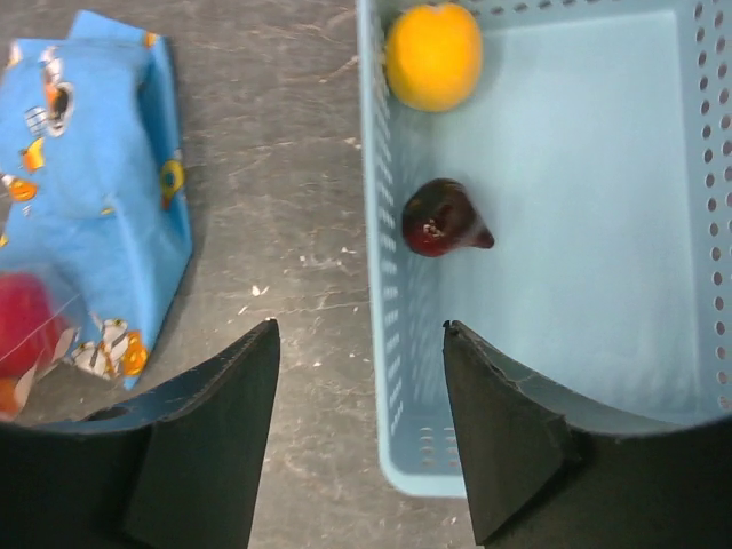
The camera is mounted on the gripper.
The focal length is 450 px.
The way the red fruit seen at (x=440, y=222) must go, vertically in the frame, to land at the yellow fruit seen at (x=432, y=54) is up.
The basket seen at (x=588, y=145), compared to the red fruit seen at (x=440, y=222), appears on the right side in the image.
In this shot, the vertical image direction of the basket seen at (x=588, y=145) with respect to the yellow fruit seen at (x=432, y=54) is down.
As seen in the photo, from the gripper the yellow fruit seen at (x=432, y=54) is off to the right.
